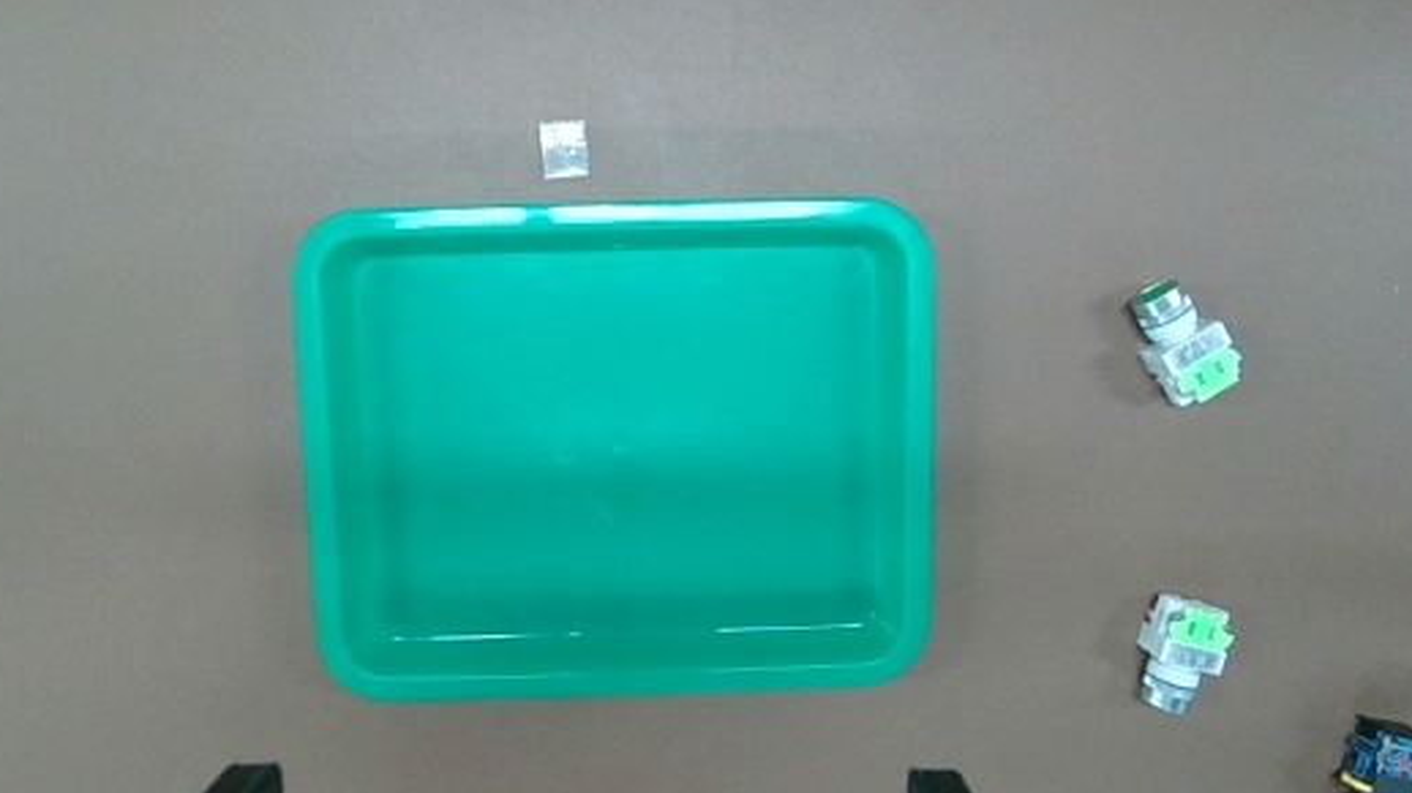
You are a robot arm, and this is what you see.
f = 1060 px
Check whether the green tray measures more than 80 centimeters from side to side. no
What's the camera depth reading for the green tray? Round it. Reply in plain English. The green tray has a depth from the camera of 59 centimeters.
